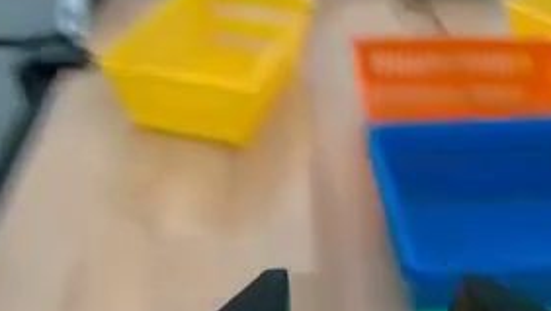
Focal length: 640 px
Is the distance from the camera to point (510, 96) smaller than the distance from the camera to point (331, 263)? Yes or no? No
Estimate how far from the lens point (182, 196) is. Give it in metres. Leave out the unit. 0.41
For my depth test, please say which of point (251, 96) and point (340, 69) is the farther object. point (340, 69)
Is point (489, 175) more remote from the camera than point (49, 57)? Yes or no? No
